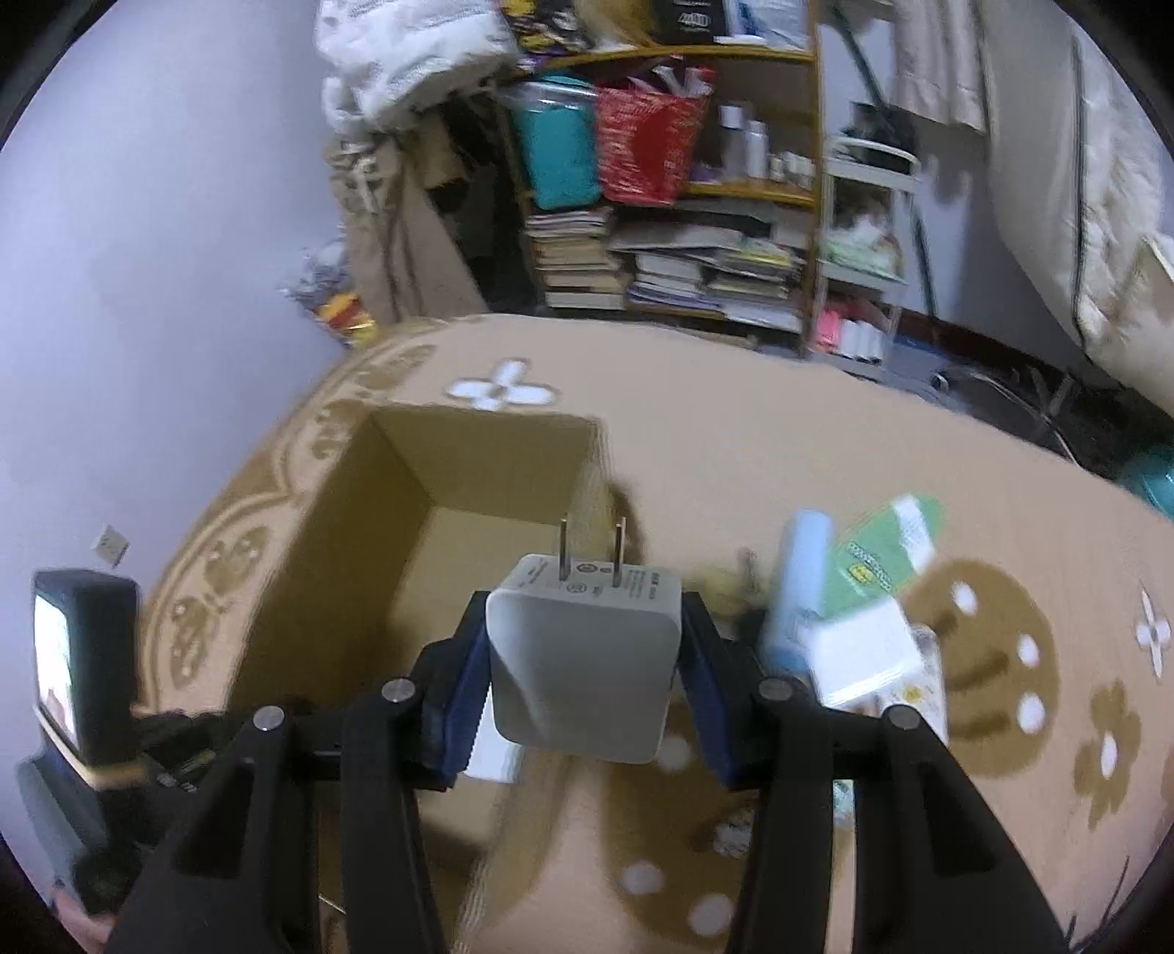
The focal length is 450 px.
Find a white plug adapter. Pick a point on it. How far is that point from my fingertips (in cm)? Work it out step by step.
Where the fingertips would meet: pixel (588, 611), depth ≈ 12.9 cm
White plug adapter: pixel (584, 661), depth ≈ 9.3 cm
Forward = object depth - fingertip depth = 9.3 - 12.9 = -3.6 cm
Right of the fingertips ≈ -0.1 cm
Down from the fingertips ≈ 0.1 cm
Total distance = √(forward² + right² + down²) = √((-3.6)² + (-0.1)² + 0.1²) = 3.6 cm
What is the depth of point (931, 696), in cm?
18.0
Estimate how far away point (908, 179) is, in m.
0.512
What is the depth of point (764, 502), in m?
0.293
